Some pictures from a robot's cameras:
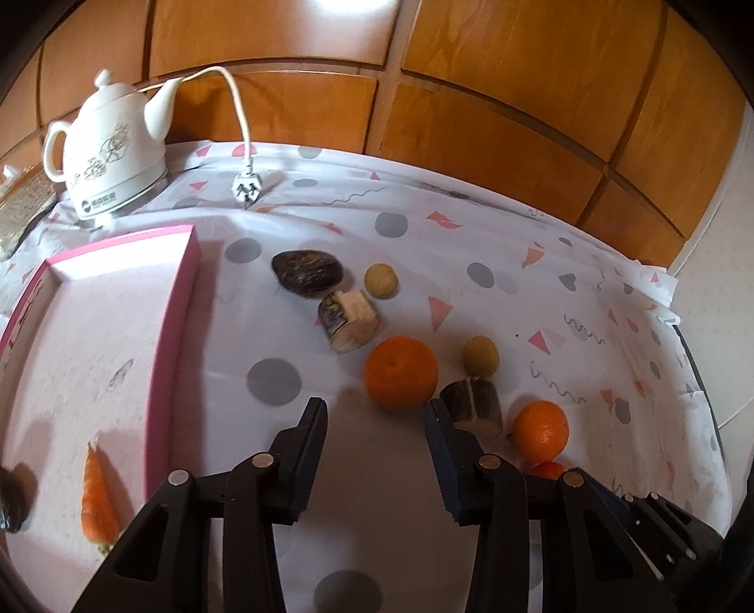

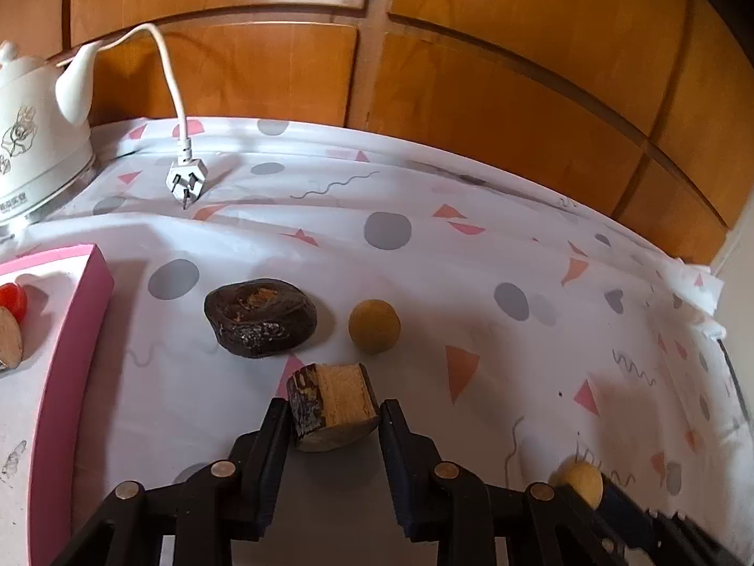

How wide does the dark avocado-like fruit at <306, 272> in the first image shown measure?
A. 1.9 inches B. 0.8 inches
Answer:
A
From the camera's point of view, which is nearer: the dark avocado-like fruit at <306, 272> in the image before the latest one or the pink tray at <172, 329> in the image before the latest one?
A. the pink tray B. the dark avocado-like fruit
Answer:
A
